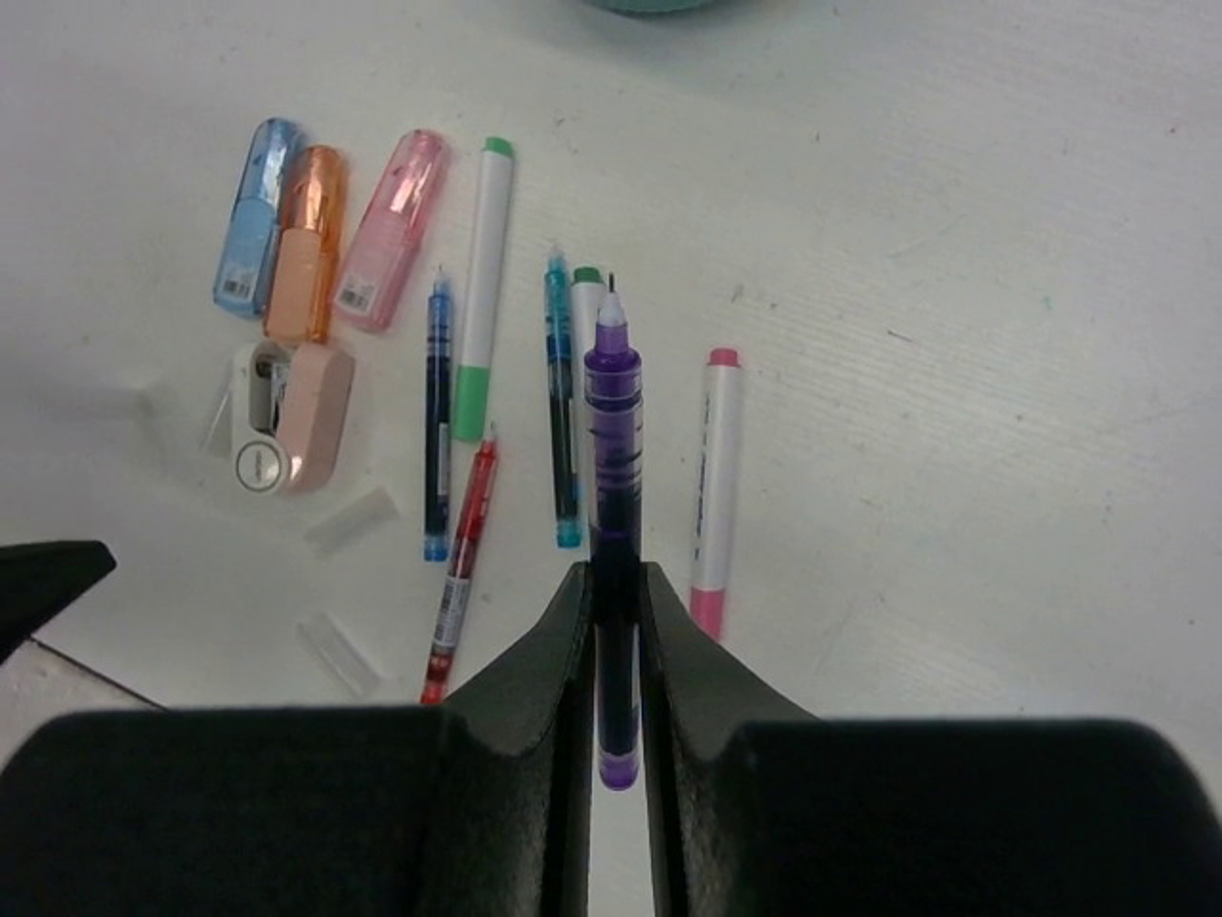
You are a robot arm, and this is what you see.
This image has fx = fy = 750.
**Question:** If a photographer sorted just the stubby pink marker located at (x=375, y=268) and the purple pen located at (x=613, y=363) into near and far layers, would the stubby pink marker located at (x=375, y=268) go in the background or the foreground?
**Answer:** the background

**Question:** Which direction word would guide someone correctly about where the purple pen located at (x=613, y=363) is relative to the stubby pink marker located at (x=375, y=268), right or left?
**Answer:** right

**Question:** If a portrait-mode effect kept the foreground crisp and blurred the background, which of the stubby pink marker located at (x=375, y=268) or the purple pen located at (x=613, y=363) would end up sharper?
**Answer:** the purple pen

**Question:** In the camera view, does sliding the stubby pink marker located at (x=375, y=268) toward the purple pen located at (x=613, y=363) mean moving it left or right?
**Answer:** right

